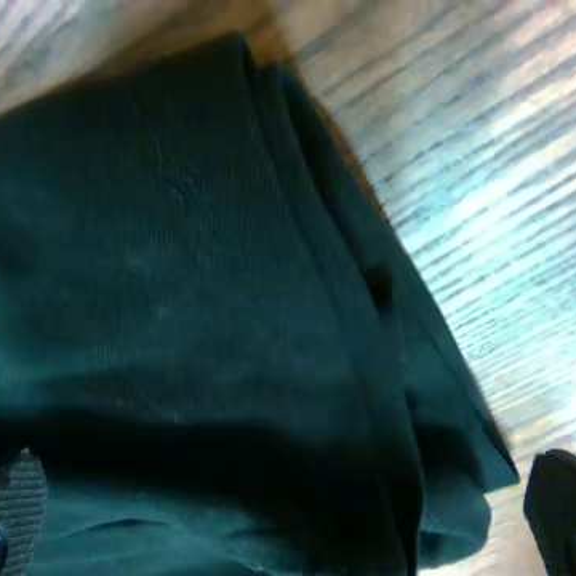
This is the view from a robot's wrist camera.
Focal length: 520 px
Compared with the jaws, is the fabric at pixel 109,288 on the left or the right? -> left
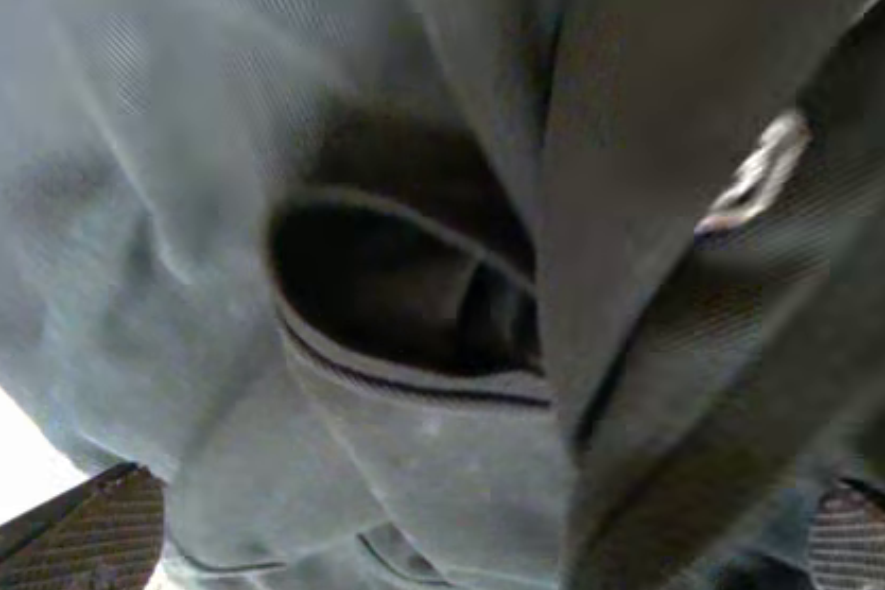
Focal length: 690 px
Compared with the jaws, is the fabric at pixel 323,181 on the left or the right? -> left
